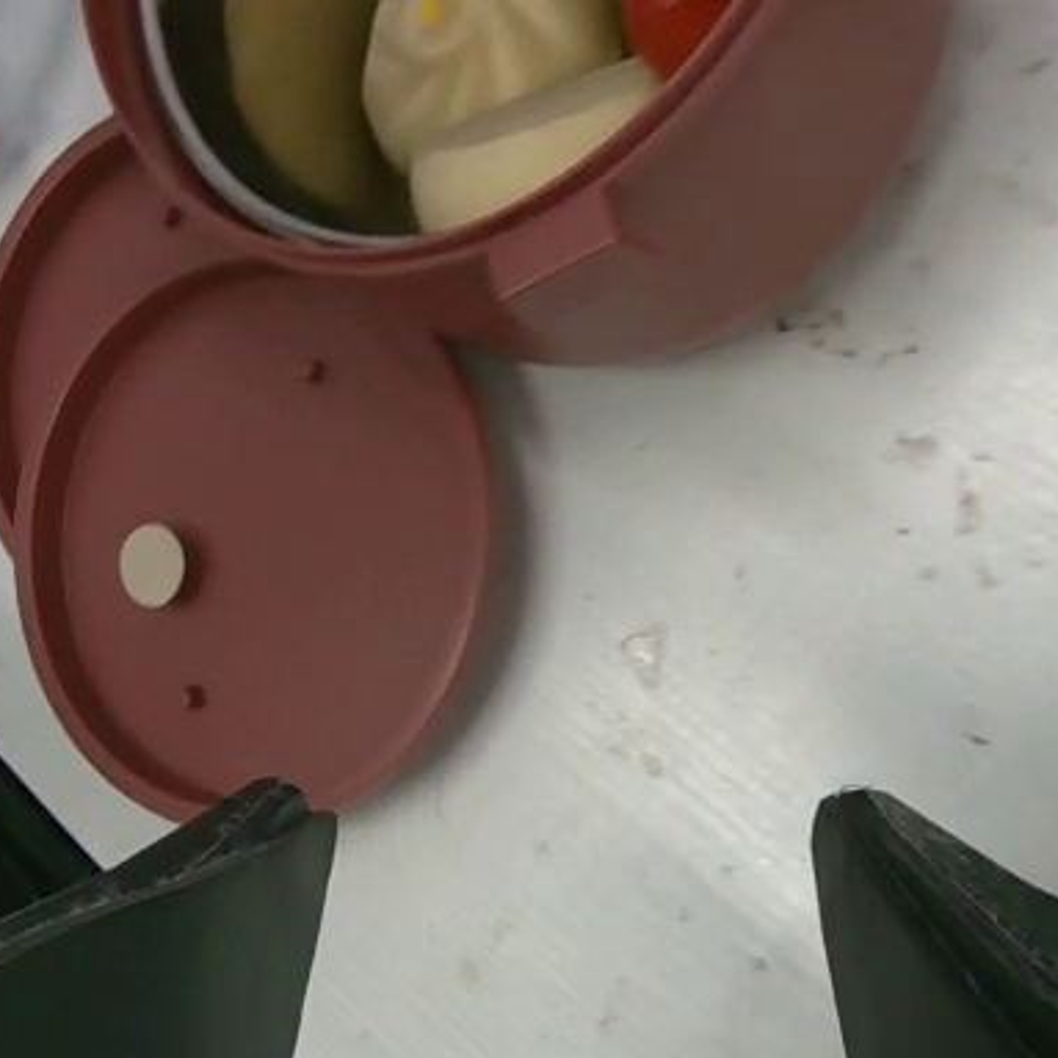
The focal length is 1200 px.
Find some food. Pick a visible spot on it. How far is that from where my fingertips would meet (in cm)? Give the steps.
Where the fingertips would meet: pixel (566, 808), depth ≈ 14.9 cm
Food: pixel (529, 139), depth ≈ 20.0 cm
Ahead = object depth − fingertip depth = 20.0 − 14.9 = 5.1 cm
Right of the fingertips ≈ -0.7 cm
Down from the fingertips ≈ -10.5 cm
Total distance = √(ahead² + right² + down²) = √(5.1² + (-0.7)² + (-10.5)²) = 11.7 cm
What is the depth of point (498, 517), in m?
0.284
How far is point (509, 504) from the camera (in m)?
0.283
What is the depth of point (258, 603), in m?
0.304
